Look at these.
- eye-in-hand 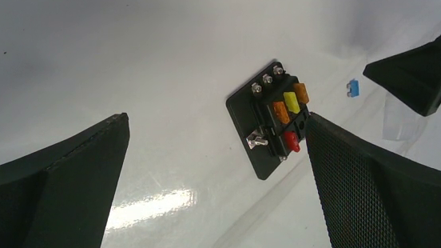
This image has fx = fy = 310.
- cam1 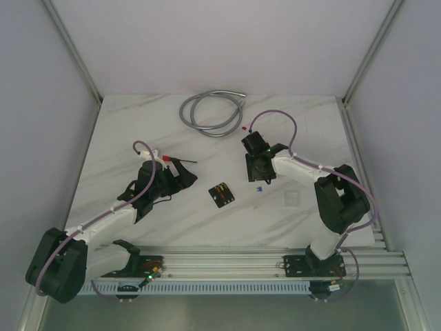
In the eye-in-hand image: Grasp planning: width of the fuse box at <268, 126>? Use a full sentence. The width of the fuse box at <268, 126> is 2.8 in.
